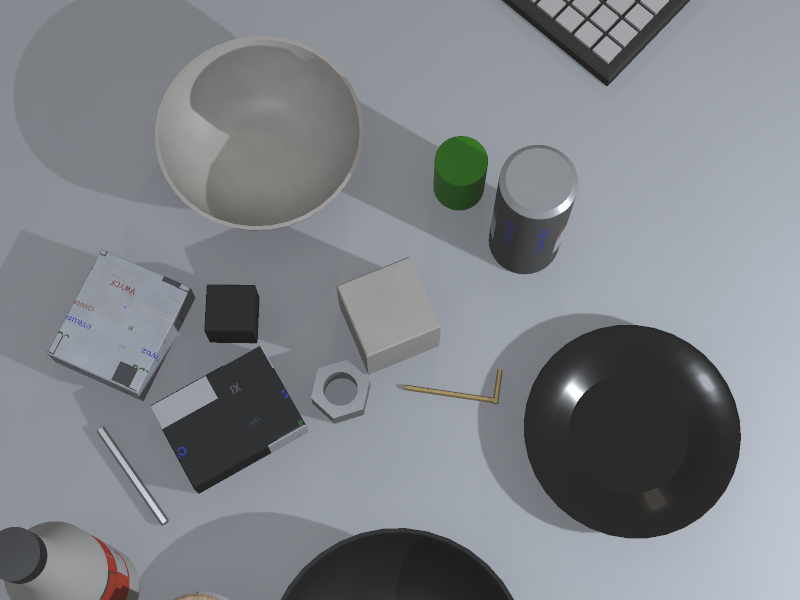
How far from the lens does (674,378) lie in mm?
1062

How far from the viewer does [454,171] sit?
1.058m

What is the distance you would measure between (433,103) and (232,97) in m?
0.155

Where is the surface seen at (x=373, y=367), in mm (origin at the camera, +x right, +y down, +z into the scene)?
(-19, 49, 1056)

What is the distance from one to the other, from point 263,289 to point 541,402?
22.3 centimetres

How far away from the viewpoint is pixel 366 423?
1.063 meters

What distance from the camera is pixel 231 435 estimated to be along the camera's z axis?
1.033 m

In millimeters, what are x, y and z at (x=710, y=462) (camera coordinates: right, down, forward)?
(222, 116, 1041)

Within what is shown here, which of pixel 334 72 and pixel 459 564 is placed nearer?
pixel 459 564

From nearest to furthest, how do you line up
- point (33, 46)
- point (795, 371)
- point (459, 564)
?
point (459, 564)
point (795, 371)
point (33, 46)

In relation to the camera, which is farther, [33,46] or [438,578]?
[33,46]

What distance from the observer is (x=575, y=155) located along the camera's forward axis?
1119 mm

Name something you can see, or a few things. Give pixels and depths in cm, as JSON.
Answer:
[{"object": "block", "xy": [389, 315], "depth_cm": 102.6}, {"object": "box", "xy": [122, 325], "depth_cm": 105.4}]

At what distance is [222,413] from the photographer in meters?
1.037

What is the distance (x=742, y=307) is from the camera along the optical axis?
1.086 metres

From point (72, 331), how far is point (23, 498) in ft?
0.409

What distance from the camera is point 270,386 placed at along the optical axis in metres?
1.042

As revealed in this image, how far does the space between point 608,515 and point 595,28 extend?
0.376 m
